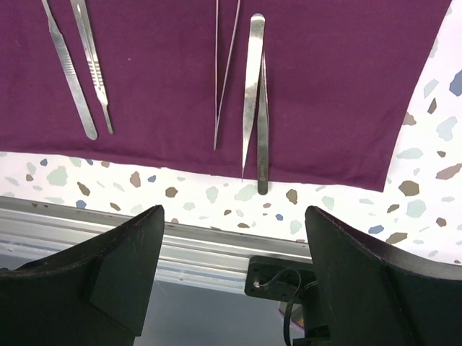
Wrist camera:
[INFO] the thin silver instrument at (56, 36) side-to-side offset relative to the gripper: 14.2 centimetres left
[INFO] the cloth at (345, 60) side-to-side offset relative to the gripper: 8.2 centimetres right
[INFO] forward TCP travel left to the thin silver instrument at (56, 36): 14.7 centimetres
